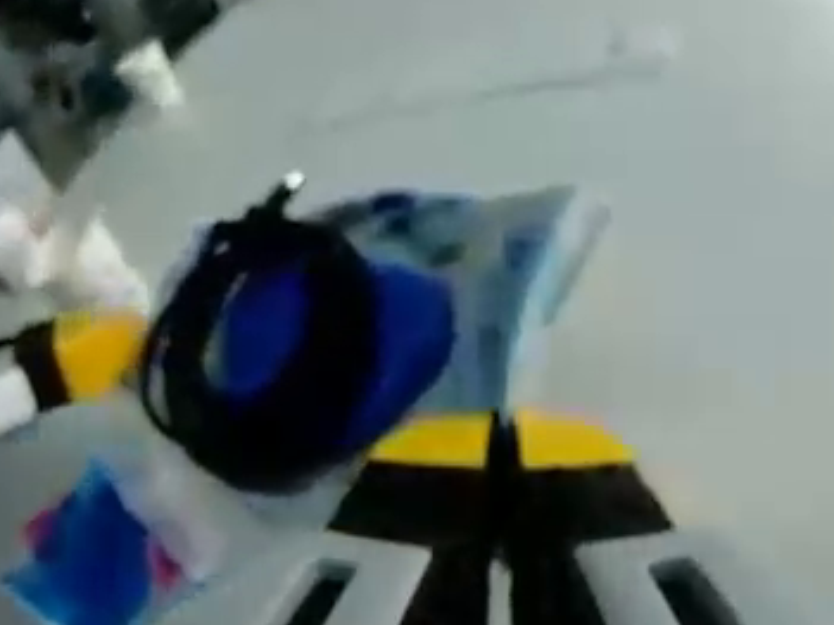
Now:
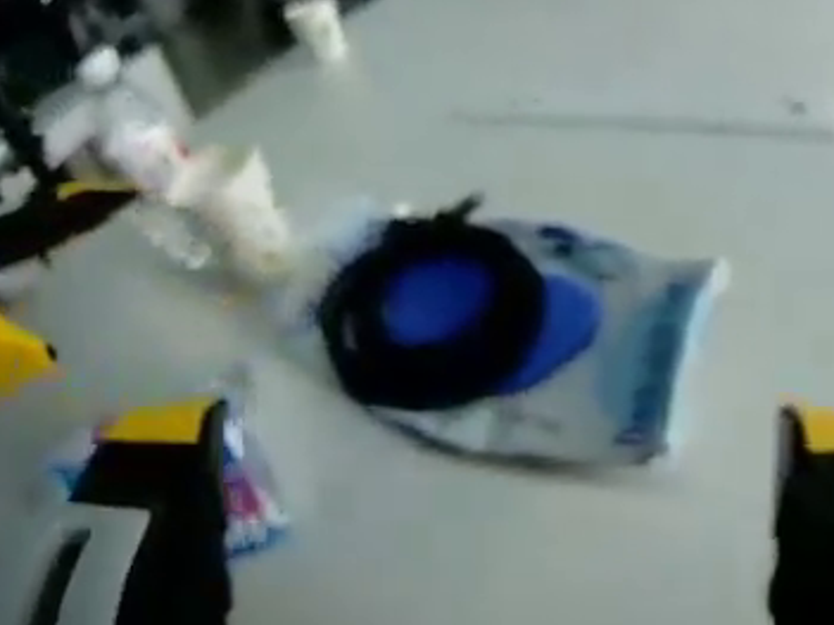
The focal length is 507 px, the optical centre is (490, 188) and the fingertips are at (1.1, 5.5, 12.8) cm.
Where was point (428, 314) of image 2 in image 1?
[254, 354]
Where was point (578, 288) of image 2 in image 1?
[420, 277]
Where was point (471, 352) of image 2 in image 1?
[304, 390]
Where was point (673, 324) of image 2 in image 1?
[519, 293]
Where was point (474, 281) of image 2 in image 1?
[288, 299]
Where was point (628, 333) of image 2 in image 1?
[477, 314]
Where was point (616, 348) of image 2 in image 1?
[469, 343]
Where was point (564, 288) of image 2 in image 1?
[402, 282]
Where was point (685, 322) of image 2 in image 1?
[529, 288]
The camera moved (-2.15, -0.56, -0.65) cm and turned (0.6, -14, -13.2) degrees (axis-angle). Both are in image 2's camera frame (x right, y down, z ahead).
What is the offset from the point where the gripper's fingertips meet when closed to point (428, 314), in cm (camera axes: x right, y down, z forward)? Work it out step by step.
Same point in image 1: (254, 354)
Lens distortion: too large to triangulate
Depth by eye: about 23.6 cm
Right of the camera: about -3.0 cm
Down from the camera: about 6.0 cm
From the fingertips = (right, down, depth) - fingertips = (-3.0, 6.0, 23.6) - (1.1, 5.5, 12.8) = (-4.1, 0.5, 10.8) cm
Would closing now pinch that exact spot? no
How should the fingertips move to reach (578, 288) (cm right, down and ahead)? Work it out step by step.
Same point in image 1: (420, 277)
Lens distortion: too large to triangulate
Depth by eye: about 23.2 cm
Right of the camera = (x - centre x) * depth / focal length = (578 - 490) * 23.2 / 507 = 4.0 cm
Down from the camera = (y - centre y) * depth / focal length = (288 - 188) * 23.2 / 507 = 4.6 cm
From the fingertips = (right, down, depth) - fingertips = (4.0, 4.6, 23.2) - (1.1, 5.5, 12.8) = (2.9, -0.9, 10.4) cm
Would closing now pinch that exact spot? no
